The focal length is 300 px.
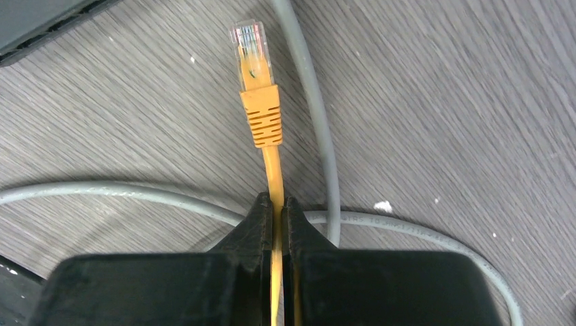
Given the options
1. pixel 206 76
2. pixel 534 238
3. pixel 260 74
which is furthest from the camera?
pixel 534 238

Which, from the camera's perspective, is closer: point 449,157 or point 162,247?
point 449,157

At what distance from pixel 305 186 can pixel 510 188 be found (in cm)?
10.5

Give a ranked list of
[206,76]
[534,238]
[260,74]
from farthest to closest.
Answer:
[534,238] → [206,76] → [260,74]

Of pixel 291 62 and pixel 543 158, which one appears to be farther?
pixel 543 158

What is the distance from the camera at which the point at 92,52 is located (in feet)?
0.393

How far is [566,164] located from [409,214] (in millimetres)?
77

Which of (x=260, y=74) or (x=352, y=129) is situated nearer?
(x=260, y=74)

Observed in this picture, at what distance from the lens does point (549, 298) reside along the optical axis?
19.0cm

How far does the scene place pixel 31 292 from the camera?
0.188 metres

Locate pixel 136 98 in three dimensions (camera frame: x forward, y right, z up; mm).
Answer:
(129, -66, 28)

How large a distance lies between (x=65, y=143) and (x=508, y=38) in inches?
7.84

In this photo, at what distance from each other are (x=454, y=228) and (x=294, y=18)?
0.137 metres

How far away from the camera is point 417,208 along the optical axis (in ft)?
0.513

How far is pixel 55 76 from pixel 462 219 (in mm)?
209

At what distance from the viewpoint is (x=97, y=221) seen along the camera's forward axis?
16.1 centimetres

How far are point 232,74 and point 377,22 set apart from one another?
0.200 feet

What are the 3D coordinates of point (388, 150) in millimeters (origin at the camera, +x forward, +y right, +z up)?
(141, 48, 6)

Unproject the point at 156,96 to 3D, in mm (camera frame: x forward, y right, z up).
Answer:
(128, -58, 29)

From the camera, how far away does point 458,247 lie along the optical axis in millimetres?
168

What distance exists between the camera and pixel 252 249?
7.9 cm

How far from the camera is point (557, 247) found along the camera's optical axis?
0.555 ft

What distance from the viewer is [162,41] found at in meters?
0.118
